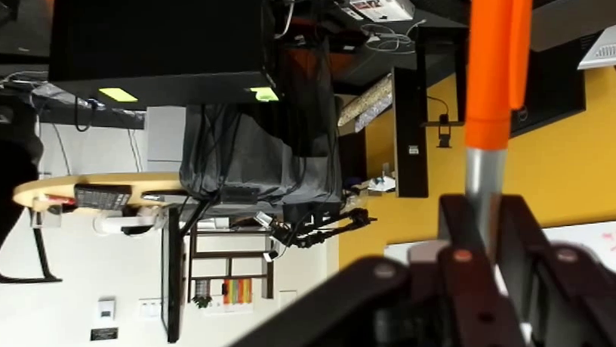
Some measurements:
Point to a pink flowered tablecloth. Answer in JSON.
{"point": null}
Give the pixel coordinates of a pen. Answer in JSON.
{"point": [491, 32]}
